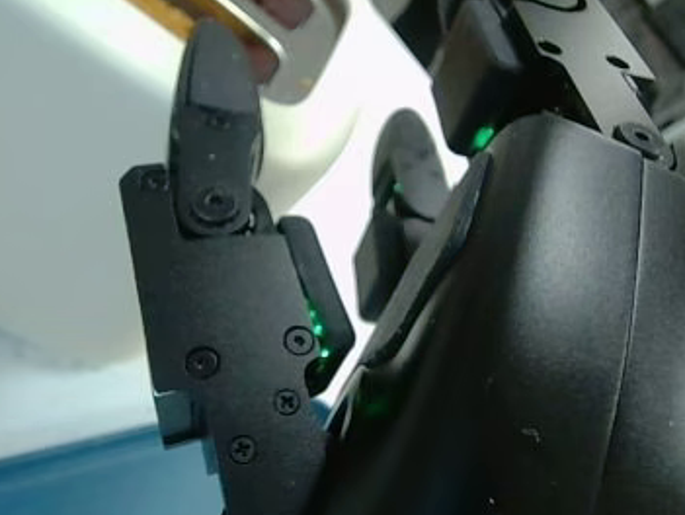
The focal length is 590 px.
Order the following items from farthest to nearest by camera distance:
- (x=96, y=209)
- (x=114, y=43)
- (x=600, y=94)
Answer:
1. (x=96, y=209)
2. (x=114, y=43)
3. (x=600, y=94)

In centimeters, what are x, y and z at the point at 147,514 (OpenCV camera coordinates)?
(-7.7, 10.1, 23.1)

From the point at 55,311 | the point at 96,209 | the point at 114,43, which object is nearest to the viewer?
the point at 114,43

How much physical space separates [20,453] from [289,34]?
17.8 cm

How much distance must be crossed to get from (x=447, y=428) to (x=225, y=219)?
4.3cm

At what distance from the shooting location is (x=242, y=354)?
0.245 ft

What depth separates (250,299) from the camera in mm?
78

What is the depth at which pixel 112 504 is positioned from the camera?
225 millimetres

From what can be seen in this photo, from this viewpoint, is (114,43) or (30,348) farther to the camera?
(30,348)

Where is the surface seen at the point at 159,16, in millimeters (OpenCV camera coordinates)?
(-49, -64, 157)

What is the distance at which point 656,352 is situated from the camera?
6.2cm

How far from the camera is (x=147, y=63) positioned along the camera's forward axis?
0.133m

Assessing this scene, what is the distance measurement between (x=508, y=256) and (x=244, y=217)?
0.126 ft

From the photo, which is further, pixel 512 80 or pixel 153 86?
pixel 153 86

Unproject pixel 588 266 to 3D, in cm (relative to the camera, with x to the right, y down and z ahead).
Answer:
(2.7, 0.1, 6.5)

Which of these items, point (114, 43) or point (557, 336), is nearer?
point (557, 336)

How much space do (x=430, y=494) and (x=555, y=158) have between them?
41 millimetres

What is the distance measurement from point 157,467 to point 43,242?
0.365ft

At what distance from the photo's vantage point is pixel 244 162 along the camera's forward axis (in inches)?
3.46

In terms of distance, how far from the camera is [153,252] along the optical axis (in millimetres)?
79

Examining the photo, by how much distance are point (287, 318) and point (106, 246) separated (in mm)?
117

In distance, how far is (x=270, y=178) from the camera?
152 millimetres

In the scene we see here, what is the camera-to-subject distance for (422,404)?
0.060m
